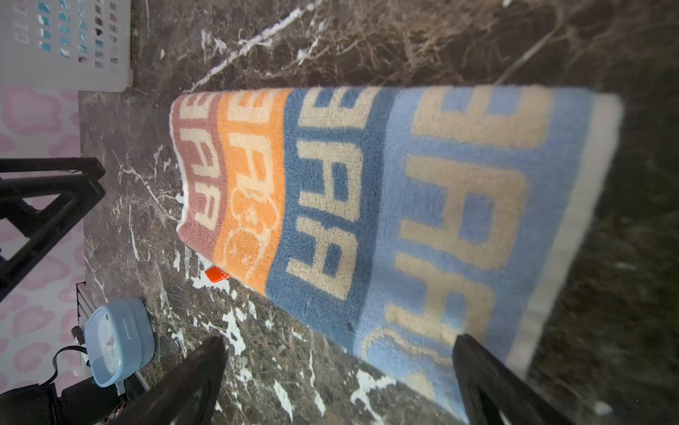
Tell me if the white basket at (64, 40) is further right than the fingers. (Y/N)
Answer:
N
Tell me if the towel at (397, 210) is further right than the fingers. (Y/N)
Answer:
Y
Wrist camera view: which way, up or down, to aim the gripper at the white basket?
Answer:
Nudge it up.
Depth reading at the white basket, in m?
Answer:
0.241 m.
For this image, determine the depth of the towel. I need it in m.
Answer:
Its depth is about 0.108 m.
